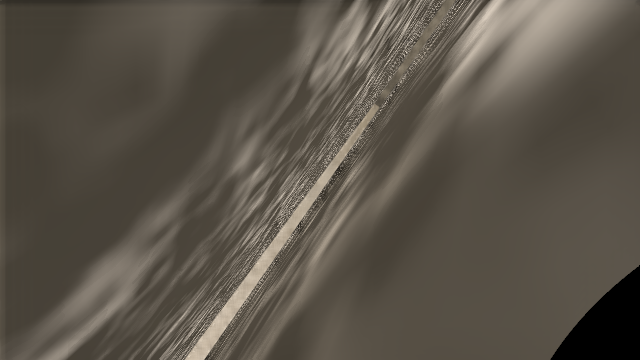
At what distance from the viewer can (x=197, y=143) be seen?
11.2 centimetres

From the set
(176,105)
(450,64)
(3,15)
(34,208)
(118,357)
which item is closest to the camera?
(3,15)

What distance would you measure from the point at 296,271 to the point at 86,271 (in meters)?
0.08

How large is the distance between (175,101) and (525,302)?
0.09 metres

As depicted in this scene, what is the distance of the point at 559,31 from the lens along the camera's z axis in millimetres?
40

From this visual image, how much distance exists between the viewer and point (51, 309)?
0.311 feet

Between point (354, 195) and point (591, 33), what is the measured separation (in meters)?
0.10

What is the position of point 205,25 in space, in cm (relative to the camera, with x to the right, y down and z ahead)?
(-2.8, -3.8, 7.6)

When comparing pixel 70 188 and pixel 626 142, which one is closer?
pixel 626 142

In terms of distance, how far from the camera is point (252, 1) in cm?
8.7

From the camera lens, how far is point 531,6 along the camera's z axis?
0.201 ft

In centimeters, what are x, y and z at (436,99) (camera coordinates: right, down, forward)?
(3.6, -2.5, 9.5)

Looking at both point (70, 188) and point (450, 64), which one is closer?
point (70, 188)

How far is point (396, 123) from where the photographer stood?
16.8cm

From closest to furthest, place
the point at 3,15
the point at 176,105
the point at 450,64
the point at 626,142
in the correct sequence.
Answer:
the point at 626,142
the point at 3,15
the point at 176,105
the point at 450,64

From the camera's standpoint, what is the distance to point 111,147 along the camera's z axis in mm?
73

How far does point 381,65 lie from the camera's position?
675 mm

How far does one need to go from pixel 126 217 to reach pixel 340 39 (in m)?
0.17

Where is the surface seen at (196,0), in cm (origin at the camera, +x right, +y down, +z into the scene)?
(-2.7, -4.0, 6.8)

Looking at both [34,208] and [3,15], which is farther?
[34,208]

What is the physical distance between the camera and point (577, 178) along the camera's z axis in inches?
0.80

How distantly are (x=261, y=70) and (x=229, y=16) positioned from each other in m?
0.04

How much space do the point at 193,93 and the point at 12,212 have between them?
0.05 meters
